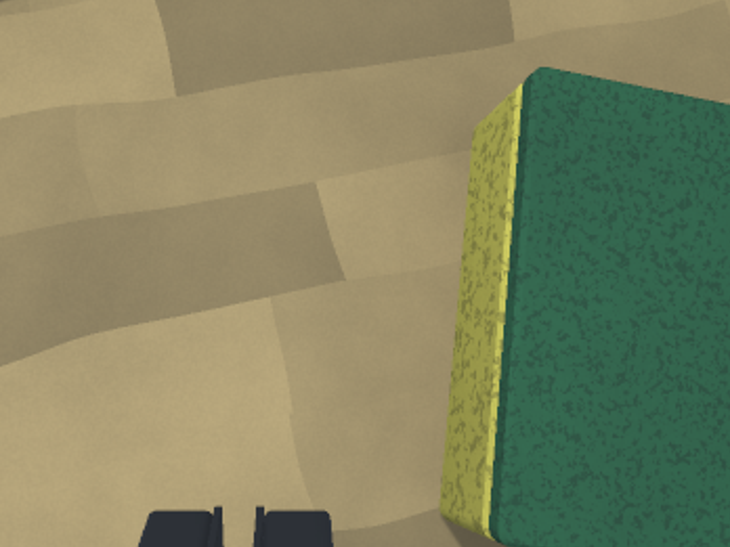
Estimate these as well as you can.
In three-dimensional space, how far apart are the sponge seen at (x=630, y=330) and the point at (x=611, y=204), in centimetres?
Somewhere around 2.7 centimetres.

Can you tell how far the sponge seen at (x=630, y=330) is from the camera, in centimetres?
I'd estimate 14.6 centimetres.

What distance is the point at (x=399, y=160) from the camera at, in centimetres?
Depth: 17.7 centimetres.

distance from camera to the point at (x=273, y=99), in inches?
Estimated at 6.7 inches.

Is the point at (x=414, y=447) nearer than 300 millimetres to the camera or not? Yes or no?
yes

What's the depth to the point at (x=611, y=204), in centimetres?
I'd estimate 15.1 centimetres.

